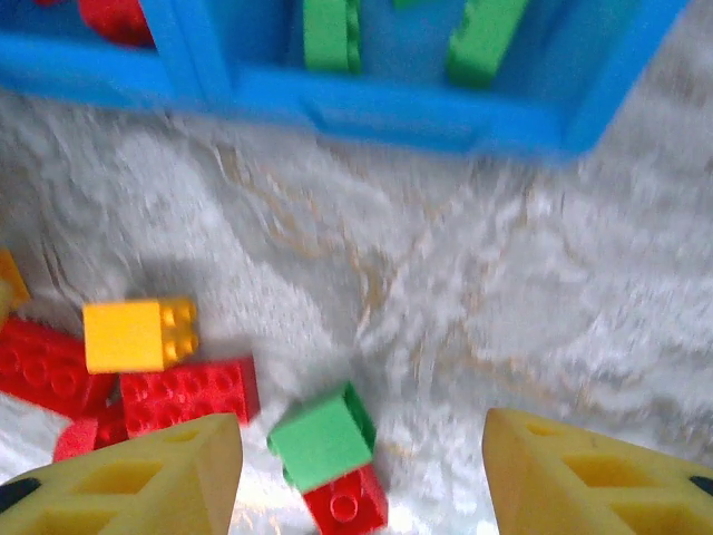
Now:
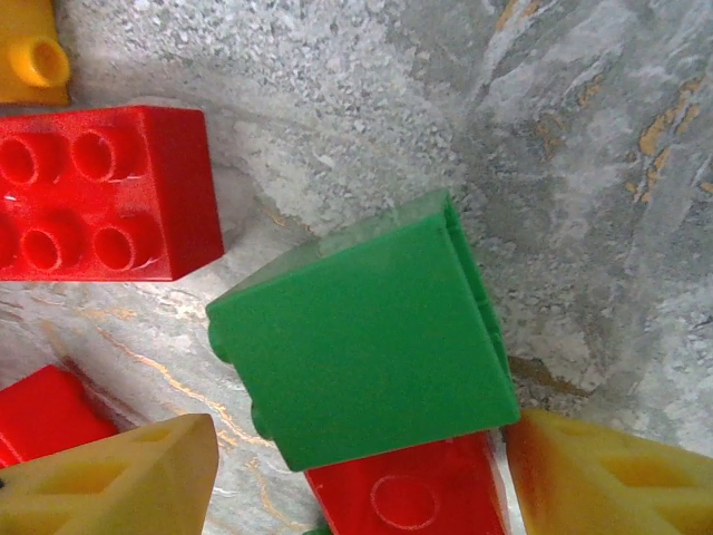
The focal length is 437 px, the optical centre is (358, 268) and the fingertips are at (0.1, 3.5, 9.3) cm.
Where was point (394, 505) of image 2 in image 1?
[340, 509]
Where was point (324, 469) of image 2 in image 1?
[311, 495]
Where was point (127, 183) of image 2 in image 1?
[231, 389]
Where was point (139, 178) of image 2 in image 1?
[235, 387]
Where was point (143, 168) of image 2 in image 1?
[237, 383]
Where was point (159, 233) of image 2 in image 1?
[241, 406]
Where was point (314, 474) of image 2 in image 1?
[306, 497]
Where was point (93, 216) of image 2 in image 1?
[215, 402]
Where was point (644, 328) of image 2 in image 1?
[428, 425]
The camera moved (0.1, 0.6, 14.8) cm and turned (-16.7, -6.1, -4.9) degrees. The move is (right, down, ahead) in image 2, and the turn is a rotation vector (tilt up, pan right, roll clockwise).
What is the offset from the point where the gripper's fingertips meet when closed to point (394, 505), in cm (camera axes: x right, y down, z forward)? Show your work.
Same point in image 1: (340, 509)
Lens distortion: small
Corrected for the turn = (340, 509) rotated by (16.7, 6.1, 4.9) degrees = (373, 362)
Parallax in y = 362 − 505 = -143 px
Pixels from centre = 362 − 268 = 94 px
Depth = (focal length × move down − pixels from centre × move ahead) / parallax = (437 × 0.6 − 94 × 14.8) / (-143) = (262.2 − 1391.2) / (-143) = -1129 / (-143) = 7.9 cm
Right of the camera = (x − centre x) × depth / focal length = (394 − 358) × 7.9 / 437 = 0.7 cm
Down from the camera = (y − centre y) × depth / focal length = (505 − 268) × 7.9 / 437 = 4.3 cm
Offset = (right, down, depth) − fingertips = (0.7, 4.3, 7.9) − (0.1, 3.5, 9.3) = (0.6, 0.8, -1.4) cm
Between the fingers? yes
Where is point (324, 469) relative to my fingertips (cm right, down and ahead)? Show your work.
Same point in image 1: (311, 495)
Lens distortion: small
Corrected for the turn = (311, 495) rotated by (16.7, 6.1, 4.9) degrees = (348, 348)
Parallax in y = 348 − 469 = -121 px
Pixels from centre = 348 − 268 = 80 px
Depth = (focal length × move down − pixels from centre × move ahead) / parallax = (437 × 0.6 − 80 × 14.8) / (-121) = (262.2 − 1184) / (-121) = -921.8 / (-121) = 7.6 cm
Right of the camera = (x − centre x) × depth / focal length = (324 − 358) × 7.6 / 437 = -0.6 cm
Down from the camera = (y − centre y) × depth / focal length = (469 − 268) × 7.6 / 437 = 3.5 cm
Offset = (right, down, depth) − fingertips = (-0.6, 3.5, 7.6) − (0.1, 3.5, 9.3) = (-0.7, 0.0, -1.7) cm
Between the fingers? yes
